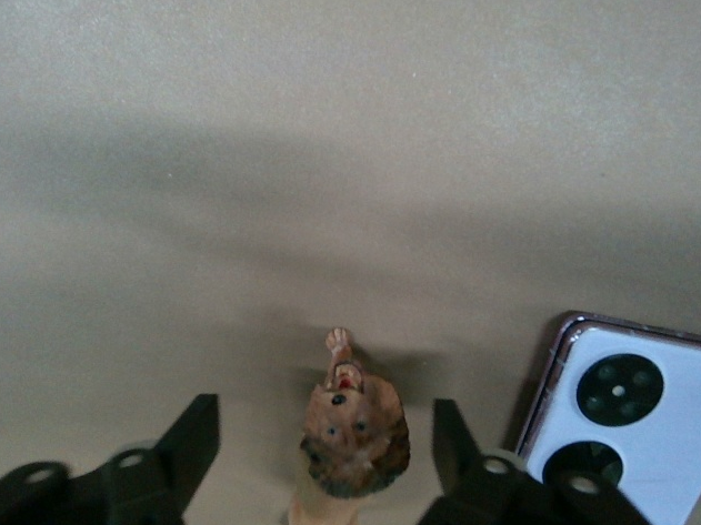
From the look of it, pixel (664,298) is 163 mm from the camera.
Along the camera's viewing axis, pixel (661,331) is 164 mm out.
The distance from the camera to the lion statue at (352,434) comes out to 111 mm.
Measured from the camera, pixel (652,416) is 158 mm away.
